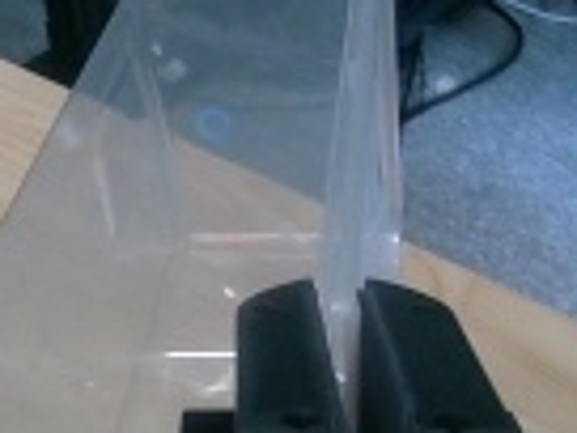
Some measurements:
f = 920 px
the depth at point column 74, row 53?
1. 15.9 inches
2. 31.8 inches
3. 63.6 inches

3

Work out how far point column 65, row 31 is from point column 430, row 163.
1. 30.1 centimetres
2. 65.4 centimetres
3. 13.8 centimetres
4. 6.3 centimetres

2

